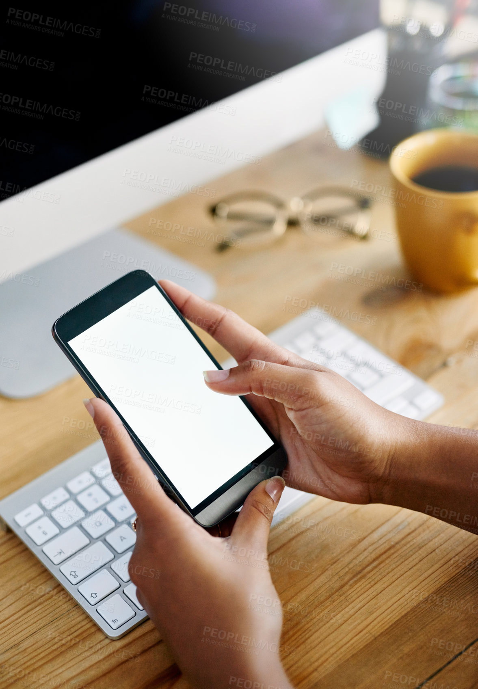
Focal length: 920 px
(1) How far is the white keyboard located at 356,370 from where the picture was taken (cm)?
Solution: Roughly 59.5 centimeters from the viewpoint.
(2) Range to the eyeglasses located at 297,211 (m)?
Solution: 0.748 meters from the camera.
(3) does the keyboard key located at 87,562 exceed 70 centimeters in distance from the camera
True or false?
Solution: false
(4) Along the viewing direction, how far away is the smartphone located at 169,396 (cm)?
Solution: That's 52.4 centimeters.
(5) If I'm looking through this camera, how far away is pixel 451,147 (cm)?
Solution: Pixel 451,147 sits about 65.2 centimeters away.
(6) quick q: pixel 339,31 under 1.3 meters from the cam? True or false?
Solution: true
